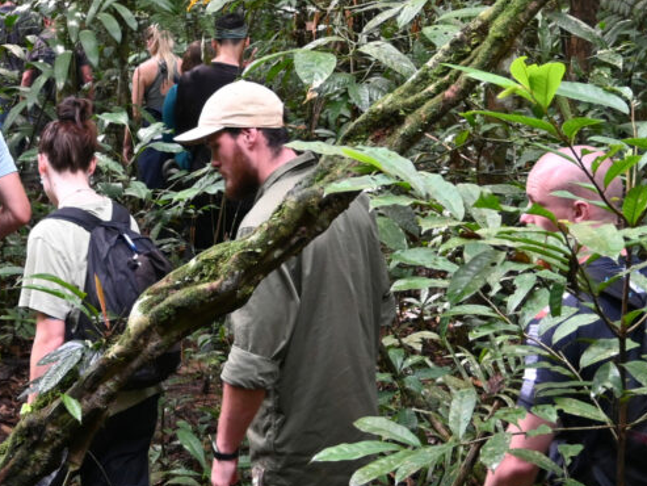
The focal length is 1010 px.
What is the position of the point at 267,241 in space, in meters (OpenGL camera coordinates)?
(-0.13, 0.00, -2.26)

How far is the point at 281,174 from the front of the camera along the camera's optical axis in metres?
3.33

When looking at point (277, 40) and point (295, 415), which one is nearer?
point (295, 415)

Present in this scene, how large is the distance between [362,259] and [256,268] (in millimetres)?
1151

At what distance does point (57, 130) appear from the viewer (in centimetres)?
378

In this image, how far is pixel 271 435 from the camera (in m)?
3.32

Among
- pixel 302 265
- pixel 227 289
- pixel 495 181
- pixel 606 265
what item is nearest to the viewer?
pixel 227 289

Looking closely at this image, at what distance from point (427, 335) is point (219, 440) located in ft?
2.93

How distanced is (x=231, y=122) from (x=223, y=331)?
1.50m

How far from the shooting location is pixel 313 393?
3288 mm

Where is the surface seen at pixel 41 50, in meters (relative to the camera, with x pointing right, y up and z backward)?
(-1.76, 1.20, -6.25)

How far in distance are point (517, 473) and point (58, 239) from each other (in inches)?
69.7

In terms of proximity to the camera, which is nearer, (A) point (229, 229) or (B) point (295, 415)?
(B) point (295, 415)

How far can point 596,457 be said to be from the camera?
9.25 ft

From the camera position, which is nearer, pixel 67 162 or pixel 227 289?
pixel 227 289

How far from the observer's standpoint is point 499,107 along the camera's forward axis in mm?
4606

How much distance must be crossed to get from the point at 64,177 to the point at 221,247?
1630mm

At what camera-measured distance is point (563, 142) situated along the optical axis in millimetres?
1671

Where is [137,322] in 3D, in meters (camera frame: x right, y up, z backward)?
(-0.44, -0.19, -2.37)

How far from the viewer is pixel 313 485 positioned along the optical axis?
328 centimetres

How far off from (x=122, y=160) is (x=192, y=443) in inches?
101

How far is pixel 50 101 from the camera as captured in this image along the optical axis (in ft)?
20.2

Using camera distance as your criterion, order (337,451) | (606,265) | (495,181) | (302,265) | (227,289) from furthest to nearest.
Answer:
(495,181), (302,265), (606,265), (227,289), (337,451)
